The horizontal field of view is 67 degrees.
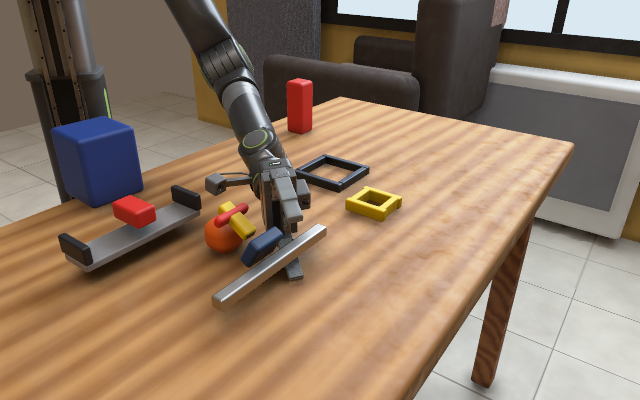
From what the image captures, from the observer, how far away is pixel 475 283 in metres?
0.675

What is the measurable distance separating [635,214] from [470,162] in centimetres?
159.6

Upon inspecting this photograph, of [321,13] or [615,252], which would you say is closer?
[615,252]

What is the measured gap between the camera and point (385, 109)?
1.410 m

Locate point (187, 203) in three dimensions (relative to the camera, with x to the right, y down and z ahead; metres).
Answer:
(-0.215, 0.006, 0.777)

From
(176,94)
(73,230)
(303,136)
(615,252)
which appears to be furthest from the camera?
(176,94)

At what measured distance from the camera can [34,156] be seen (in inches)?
120.76

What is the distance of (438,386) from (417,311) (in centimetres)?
99.0

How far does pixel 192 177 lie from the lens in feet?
3.197

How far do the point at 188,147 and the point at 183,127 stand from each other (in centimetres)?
43.1

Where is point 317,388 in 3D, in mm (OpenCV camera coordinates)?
(-3, 200, 508)

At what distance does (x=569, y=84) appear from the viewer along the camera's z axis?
79.61 inches

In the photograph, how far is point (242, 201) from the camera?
884 millimetres

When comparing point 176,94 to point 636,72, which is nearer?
point 636,72

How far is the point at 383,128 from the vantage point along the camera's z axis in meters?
1.258

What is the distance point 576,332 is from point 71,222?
5.419 ft

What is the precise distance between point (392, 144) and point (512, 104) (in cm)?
128.1

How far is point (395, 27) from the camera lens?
2.504 meters

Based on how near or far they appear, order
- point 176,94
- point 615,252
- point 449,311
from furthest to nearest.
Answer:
point 176,94, point 615,252, point 449,311

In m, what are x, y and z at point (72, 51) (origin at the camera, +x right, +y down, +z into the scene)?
(-0.580, -0.348, 1.125)

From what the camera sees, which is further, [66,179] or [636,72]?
[636,72]

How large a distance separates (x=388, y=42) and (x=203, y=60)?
1821mm

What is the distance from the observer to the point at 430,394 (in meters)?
1.450
